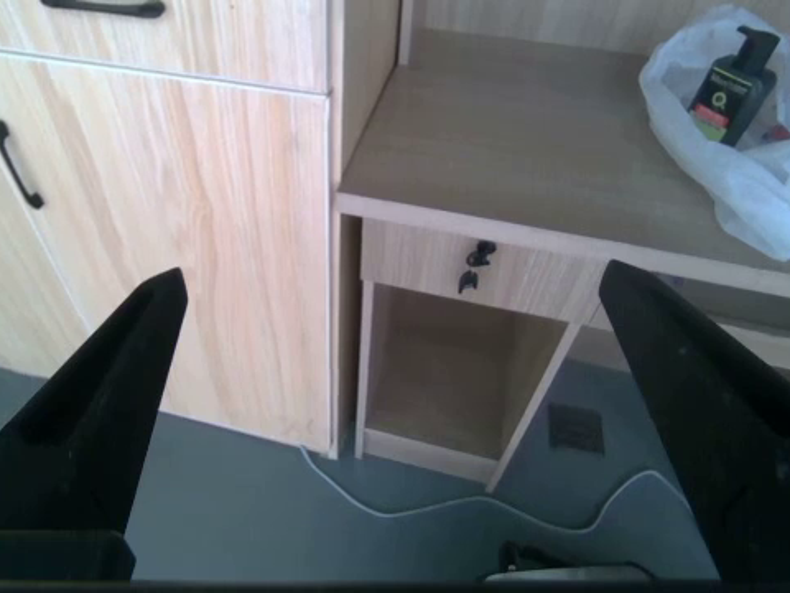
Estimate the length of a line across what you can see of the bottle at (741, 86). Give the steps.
Real span: about 6.6 cm
Edge pixels: (711, 66), (762, 100)
Apparent span = sqrt((762 - 711)^2 + (100 - 66)^2) = 61 px
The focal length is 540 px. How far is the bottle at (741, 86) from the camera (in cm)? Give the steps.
Depth = focal length * real span / apparent span = 540 * 6.6 / 61 = 58.4 cm
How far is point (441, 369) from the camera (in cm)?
111.5
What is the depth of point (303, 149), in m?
0.569
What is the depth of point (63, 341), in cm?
102.0
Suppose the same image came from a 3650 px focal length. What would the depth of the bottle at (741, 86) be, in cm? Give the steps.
Depth = focal length * real span / apparent span = 3650 * 6.6 / 61 = 394.9 cm
